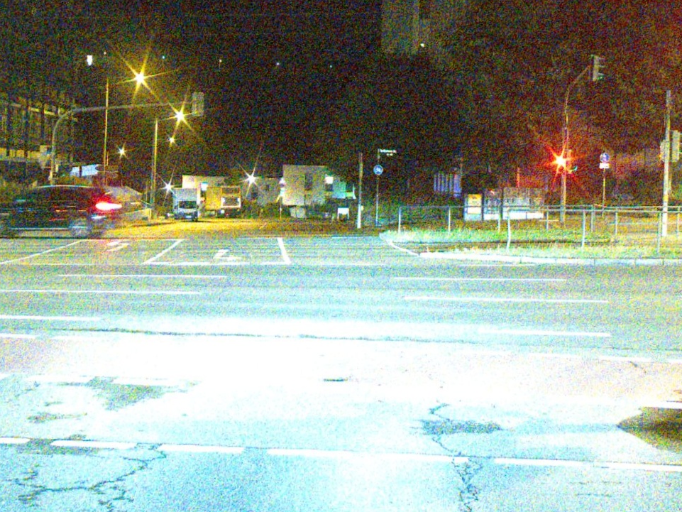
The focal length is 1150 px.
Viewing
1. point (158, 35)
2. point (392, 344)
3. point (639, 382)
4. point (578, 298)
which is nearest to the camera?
point (639, 382)

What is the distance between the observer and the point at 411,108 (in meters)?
57.9

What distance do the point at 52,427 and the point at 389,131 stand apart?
51.0 metres

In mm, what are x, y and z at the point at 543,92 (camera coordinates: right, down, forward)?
(9284, -7147, 52200)

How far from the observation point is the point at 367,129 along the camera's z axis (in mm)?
58560

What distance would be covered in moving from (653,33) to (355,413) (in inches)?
1864

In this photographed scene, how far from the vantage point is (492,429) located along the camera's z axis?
7.85m

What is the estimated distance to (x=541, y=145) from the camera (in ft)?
168

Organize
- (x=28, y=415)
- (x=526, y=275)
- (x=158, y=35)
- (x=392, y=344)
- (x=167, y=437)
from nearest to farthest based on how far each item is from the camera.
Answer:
1. (x=167, y=437)
2. (x=28, y=415)
3. (x=392, y=344)
4. (x=526, y=275)
5. (x=158, y=35)

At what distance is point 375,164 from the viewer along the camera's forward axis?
5927 cm

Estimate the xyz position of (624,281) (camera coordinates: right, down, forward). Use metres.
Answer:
(4.91, 0.42, 19.82)

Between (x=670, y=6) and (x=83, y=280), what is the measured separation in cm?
4187

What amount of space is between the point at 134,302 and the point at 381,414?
822 cm

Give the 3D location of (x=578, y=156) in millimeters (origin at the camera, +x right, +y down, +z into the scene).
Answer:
(10657, -4261, 51233)

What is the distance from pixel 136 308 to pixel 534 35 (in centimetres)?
4043

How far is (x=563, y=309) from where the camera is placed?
15.7 meters

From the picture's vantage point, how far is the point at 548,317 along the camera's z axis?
1491 centimetres

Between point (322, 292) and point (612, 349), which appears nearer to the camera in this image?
point (612, 349)

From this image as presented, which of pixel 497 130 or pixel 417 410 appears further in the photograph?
pixel 497 130

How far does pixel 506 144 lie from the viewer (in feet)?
169

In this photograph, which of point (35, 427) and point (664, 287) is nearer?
point (35, 427)

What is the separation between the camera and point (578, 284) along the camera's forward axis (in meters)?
19.4

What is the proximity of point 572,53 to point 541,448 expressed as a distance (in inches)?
1826
